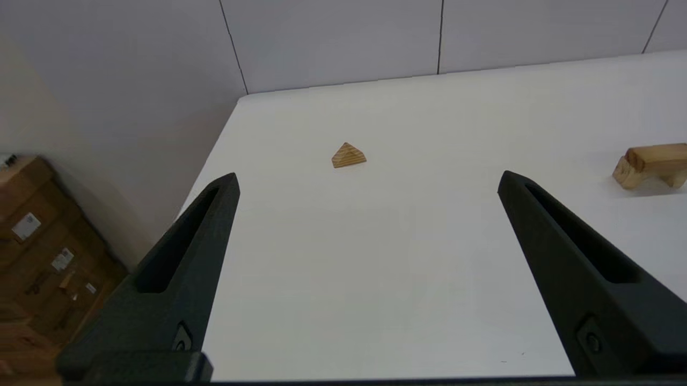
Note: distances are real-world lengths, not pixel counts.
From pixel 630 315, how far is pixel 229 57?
2.432 ft

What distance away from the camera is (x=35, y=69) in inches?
27.44

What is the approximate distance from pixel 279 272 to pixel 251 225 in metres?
0.086

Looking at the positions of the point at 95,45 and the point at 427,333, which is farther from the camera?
the point at 95,45

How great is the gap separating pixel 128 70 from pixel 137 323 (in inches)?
31.55

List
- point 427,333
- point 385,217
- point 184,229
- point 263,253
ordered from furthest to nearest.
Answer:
point 385,217 > point 263,253 > point 427,333 > point 184,229

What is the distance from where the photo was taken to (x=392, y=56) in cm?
68.4

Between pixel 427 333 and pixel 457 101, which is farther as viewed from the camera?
pixel 457 101

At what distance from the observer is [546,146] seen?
0.492 meters

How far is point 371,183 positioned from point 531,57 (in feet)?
1.587

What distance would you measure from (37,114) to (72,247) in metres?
0.403

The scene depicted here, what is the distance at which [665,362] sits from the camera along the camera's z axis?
62 millimetres

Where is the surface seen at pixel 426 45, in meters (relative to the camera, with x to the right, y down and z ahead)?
(0.151, -0.297, 0.670)

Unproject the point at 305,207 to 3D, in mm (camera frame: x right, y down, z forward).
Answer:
(-55, 12, 441)

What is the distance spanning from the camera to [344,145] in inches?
19.83

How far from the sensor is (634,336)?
0.066 metres

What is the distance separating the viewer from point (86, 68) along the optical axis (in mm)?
693

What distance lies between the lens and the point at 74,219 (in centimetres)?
102.4

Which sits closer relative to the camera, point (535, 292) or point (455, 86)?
point (535, 292)

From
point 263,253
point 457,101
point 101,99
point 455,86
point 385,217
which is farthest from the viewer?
point 101,99

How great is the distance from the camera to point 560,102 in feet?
1.912

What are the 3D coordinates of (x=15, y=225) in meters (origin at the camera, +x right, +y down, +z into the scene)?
(-0.813, 0.067, 0.837)

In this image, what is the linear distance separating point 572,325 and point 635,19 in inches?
32.65
